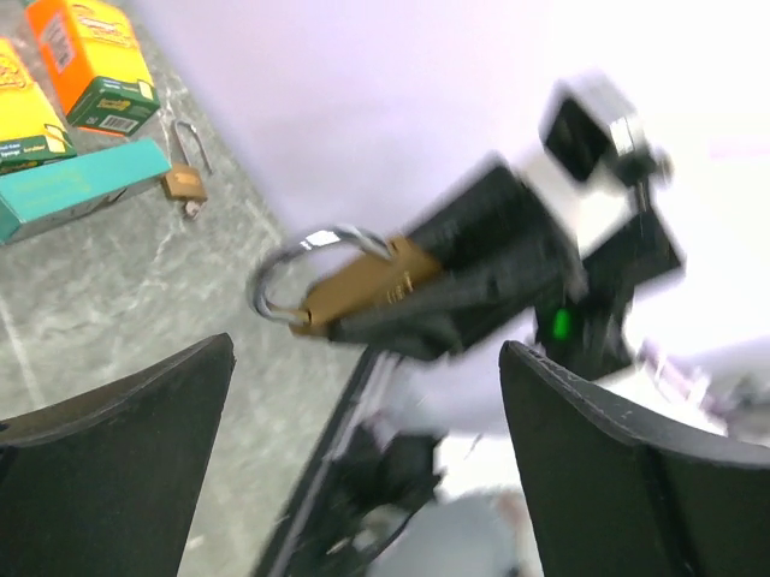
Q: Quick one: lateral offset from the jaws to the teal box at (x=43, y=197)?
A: 28.4 centimeters to the left
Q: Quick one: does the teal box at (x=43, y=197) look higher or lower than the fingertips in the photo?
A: higher
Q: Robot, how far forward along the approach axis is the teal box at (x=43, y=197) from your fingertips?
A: 22.7 centimeters
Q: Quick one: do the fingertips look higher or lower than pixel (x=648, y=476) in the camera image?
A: higher
